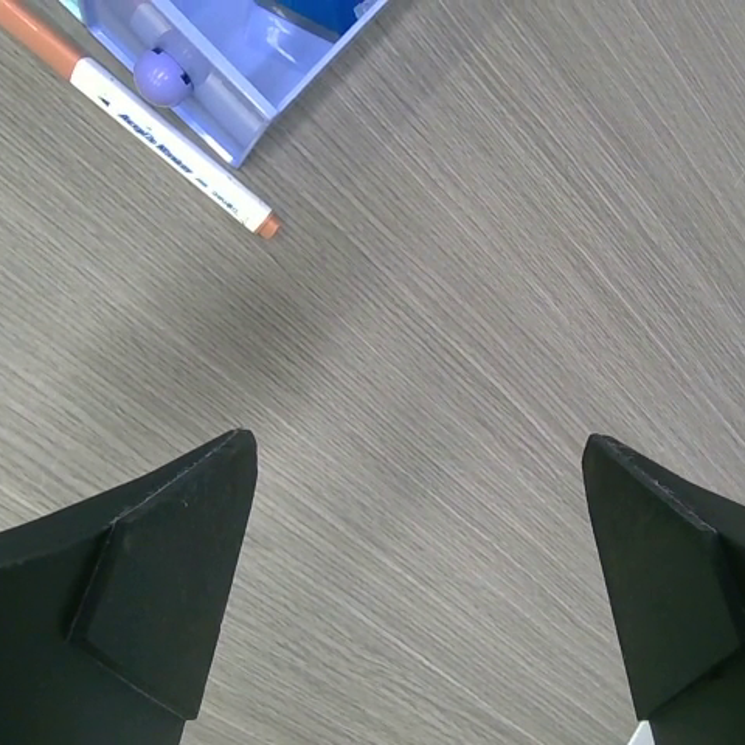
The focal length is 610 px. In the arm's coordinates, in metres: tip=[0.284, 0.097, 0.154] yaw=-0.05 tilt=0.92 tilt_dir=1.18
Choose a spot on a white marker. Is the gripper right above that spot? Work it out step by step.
White marker: pixel (163, 143)
Going straight down, the gripper lands at: (296, 404)
Error right in the image ≈ -0.055 m
Error up in the image ≈ 0.105 m
Image right, in the arm's axes = (cos(yaw), sin(yaw)) = (cos(-0.05), sin(-0.05)) = (0.999, -0.050)
Image up, in the arm's axes = (-sin(yaw), cos(yaw)) = (0.050, 0.999)
Move = error right * image right + error up * image up = -0.055 * (0.999, -0.050) + 0.105 * (0.050, 0.999) = (-0.050, 0.108) m
Target = tip + move = (0.284, 0.097) + (-0.050, 0.108) = (0.234, 0.205) m
Distance to move = sqrt((-0.050)^2 + 0.108^2) = 0.119 m
Lined up (within 0.02 m)? 0.119 >= 0.02, so no
